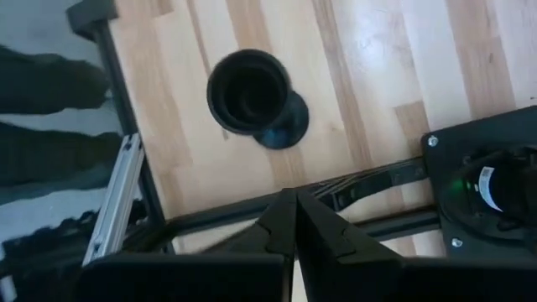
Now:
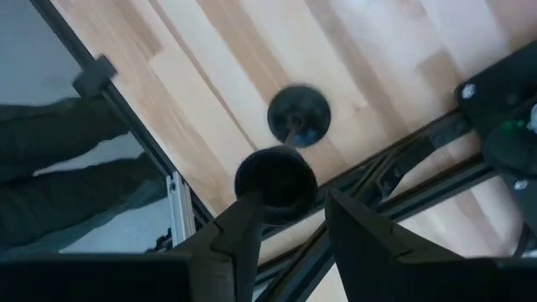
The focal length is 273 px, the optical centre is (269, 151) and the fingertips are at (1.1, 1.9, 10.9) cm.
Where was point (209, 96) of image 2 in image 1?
[200, 71]
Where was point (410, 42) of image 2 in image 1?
[394, 85]
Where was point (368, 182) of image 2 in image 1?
[325, 193]
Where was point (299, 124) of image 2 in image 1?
[276, 122]
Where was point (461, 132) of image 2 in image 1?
[418, 177]
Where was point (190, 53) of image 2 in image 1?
[197, 24]
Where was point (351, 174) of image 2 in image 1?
[310, 187]
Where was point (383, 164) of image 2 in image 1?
[343, 182]
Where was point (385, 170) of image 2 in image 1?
[344, 186]
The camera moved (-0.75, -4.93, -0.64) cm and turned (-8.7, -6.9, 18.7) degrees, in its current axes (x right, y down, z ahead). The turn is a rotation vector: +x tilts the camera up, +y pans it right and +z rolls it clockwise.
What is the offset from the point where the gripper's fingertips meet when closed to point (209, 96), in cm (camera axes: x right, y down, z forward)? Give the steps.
Match in image 1: (200, 71)
Lens distortion: small
Without the rotation = (200, 71) rotated by (8.7, 6.9, -18.7) degrees = (202, 50)
Parallax in y = 50 − 96 = -46 px
Pixels from centre = 50 − 151 = -101 px
Depth = (focal length × move down − pixels from centre × move ahead) ÷ parallax = (273 × (-4.93) − (-101) × (-0.64)) ÷ (-46) = (-1345.89 − 64.64) ÷ (-46) = -1410.53 ÷ (-46) = 30.7 cm
Right of the camera = (x − centre x) × depth ÷ focal length = (209 − 269) × 30.7 ÷ 273 = -6.7 cm
Down from the camera = (y − centre y) × depth ÷ focal length = (96 − 151) × 30.7 ÷ 273 = -6.2 cm
Offset = (right, down, depth) − fingertips = (-6.7, -6.2, 30.7) − (1.1, 1.9, 10.9) = (-7.8, -8.1, 19.8) cm
Between the fingers? no
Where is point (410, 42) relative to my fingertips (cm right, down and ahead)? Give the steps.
Match in image 1: (394, 85)
Lens distortion: small
Without the rotation = (394, 85) rotated by (8.7, 6.9, -18.7) degrees = (406, -14)
Parallax in y = -14 − 42 = -56 px
Pixels from centre = -14 − 151 = -165 px
Depth = (focal length × move down − pixels from centre × move ahead) ÷ parallax = (273 × (-4.93) − (-165) × (-0.64)) ÷ (-56) = (-1345.89 − 105.6) ÷ (-56) = -1451.49 ÷ (-56) = 25.9 cm
Right of the camera ≈ 13.6 cm
Down from the camera ≈ -10.5 cm
Offset = (right, down, depth) − fingertips = (13.6, -10.5, 25.9) − (1.1, 1.9, 10.9) = (12.5, -12.4, 15.0) cm
Between the fingers? no
